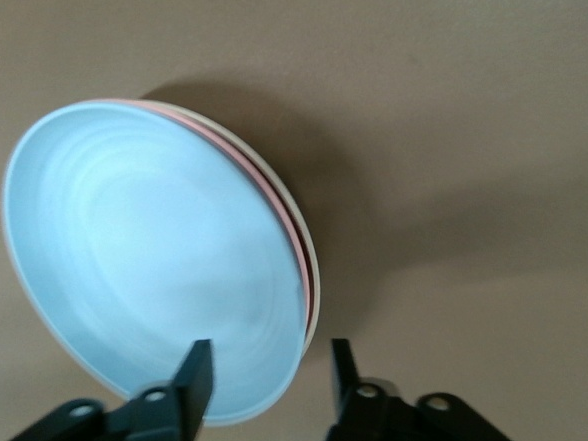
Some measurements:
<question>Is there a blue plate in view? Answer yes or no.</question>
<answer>yes</answer>
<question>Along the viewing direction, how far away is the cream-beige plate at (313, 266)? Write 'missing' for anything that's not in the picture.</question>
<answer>Maybe 8.1 inches.</answer>
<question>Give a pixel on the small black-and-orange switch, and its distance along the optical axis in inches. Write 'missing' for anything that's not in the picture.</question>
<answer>missing</answer>
